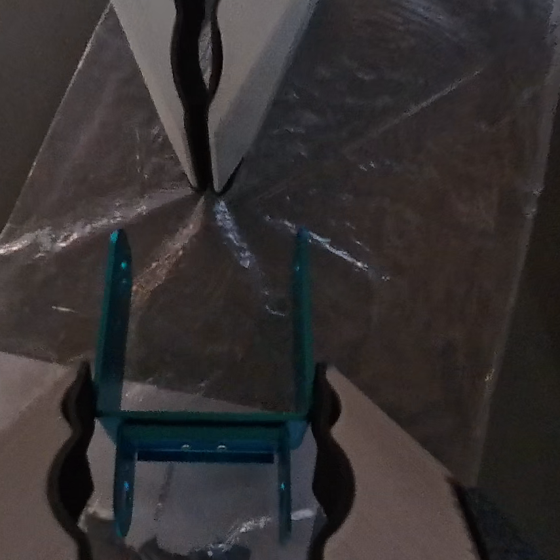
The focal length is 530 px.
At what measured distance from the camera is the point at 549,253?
19.2 centimetres

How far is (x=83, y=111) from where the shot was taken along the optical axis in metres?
0.221

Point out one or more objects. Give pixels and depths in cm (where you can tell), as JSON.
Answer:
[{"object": "blue metal bracket", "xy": [192, 431], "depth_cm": 12.4}, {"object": "clear plastic bag", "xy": [395, 114]}]

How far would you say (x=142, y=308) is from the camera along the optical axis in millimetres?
179

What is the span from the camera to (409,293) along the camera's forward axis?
18.4cm
